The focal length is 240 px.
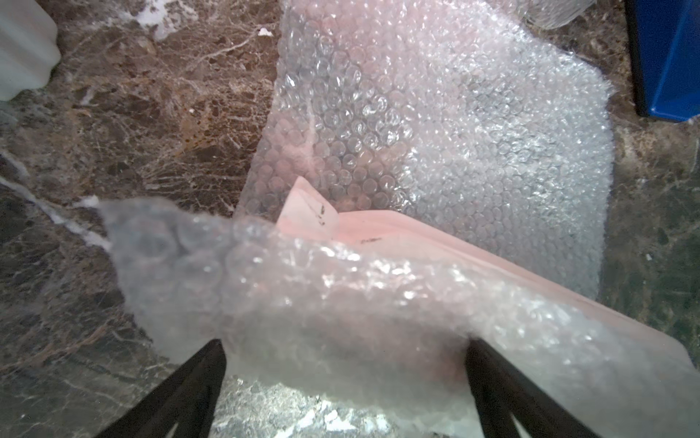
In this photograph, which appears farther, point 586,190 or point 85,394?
point 586,190

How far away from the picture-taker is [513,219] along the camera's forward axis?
0.198 metres

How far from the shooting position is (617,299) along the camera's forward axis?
0.722 feet

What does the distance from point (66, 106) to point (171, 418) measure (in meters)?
0.166

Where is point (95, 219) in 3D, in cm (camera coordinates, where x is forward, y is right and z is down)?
(13.4, -13.6, 0.4)

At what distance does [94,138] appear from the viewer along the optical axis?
13.7 centimetres

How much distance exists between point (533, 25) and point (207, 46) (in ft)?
0.906

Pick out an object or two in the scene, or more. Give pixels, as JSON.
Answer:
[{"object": "white fluted vase", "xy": [23, 45]}]

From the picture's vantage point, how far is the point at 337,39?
17.3cm

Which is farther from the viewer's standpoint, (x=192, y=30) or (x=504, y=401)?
(x=192, y=30)

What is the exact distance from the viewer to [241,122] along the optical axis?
0.156 meters

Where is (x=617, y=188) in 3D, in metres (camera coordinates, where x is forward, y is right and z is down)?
(0.232, 0.260, -0.021)

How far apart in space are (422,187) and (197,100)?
0.157 m

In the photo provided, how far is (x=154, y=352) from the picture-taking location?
135mm

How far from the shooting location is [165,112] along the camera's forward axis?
0.147 m

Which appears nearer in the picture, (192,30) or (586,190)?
(192,30)

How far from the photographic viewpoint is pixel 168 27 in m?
0.151

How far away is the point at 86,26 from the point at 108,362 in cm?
17.6
